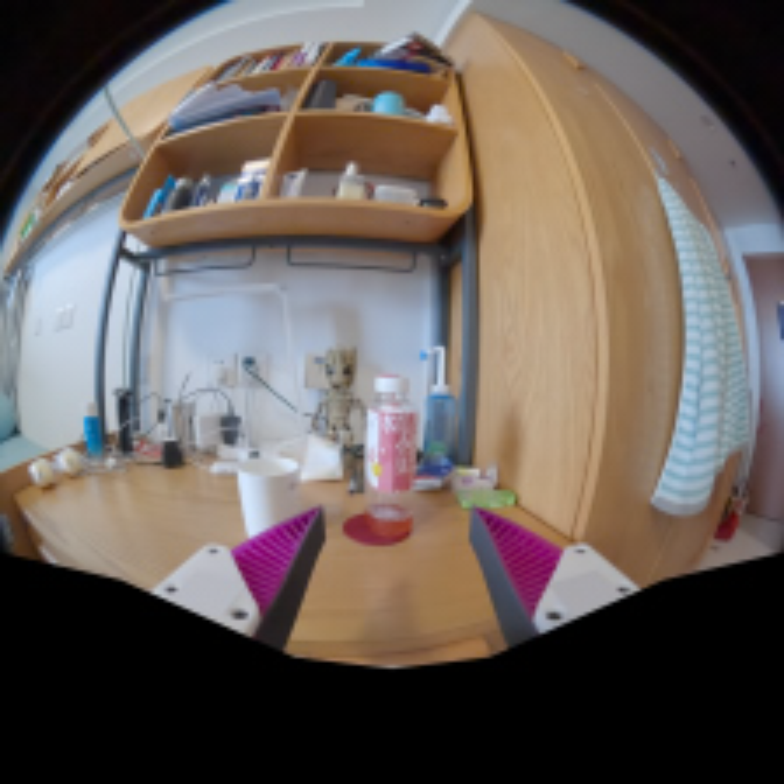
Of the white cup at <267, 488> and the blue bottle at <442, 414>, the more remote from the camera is the blue bottle.
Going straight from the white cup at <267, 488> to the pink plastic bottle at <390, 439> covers 6 inches.
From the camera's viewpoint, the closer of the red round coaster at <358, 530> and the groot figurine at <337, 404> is the red round coaster.
